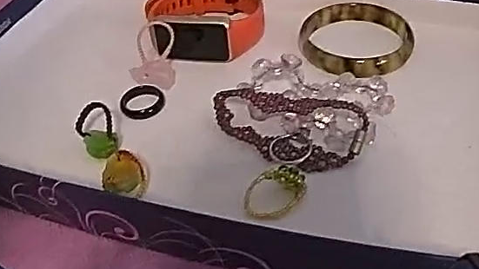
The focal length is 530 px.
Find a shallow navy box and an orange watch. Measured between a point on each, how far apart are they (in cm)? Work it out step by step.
Shallow navy box: pixel (462, 168), depth ≈ 20.6 cm
Orange watch: pixel (216, 20), depth ≈ 26.9 cm
Difference in the image plane ≈ 12.6 cm
Depth difference = 26.9 - 20.6 = 6.3 cm
Straight-line distance = sqrt(difference in the image plane^2 + depth difference^2) = sqrt(12.6^2 + 6.3^2) = 14.1 cm
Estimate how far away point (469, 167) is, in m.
0.206
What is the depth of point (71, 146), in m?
0.243
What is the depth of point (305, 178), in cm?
21.3
